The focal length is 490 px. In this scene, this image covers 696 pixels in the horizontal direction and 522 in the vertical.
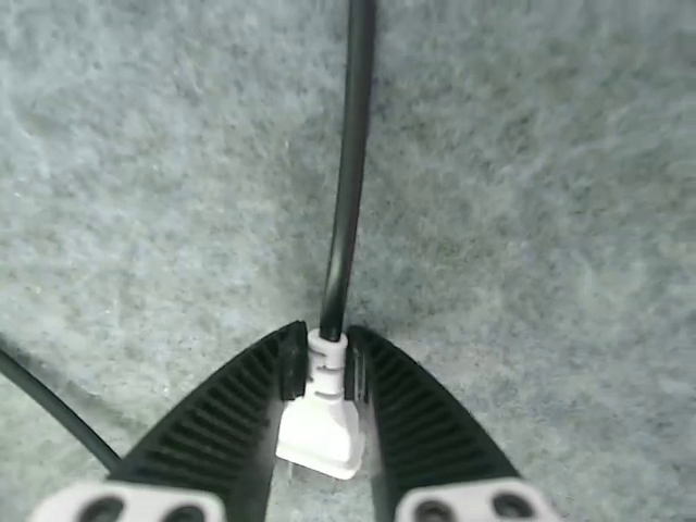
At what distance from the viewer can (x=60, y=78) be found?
4.48 inches

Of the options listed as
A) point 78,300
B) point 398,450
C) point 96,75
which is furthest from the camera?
point 78,300

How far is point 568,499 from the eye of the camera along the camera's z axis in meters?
0.145

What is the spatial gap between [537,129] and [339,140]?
44 millimetres

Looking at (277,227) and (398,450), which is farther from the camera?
(277,227)

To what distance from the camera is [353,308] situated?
0.129 metres

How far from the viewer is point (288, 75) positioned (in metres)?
0.109

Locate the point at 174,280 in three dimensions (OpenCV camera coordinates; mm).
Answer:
(-44, 6, 130)

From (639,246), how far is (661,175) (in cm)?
1.7

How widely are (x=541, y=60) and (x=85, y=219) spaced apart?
11.4cm

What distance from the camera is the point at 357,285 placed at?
0.126 meters

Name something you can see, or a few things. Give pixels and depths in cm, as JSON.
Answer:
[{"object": "small white two-prong plug", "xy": [318, 427], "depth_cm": 12.7}]

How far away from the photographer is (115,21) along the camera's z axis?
0.108m

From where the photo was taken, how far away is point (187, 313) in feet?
0.436

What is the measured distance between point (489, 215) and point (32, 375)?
0.433 feet

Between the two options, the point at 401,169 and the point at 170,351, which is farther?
the point at 170,351

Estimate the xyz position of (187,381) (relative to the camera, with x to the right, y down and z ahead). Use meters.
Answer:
(-0.044, 0.036, 0.141)

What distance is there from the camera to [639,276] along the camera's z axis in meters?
0.120
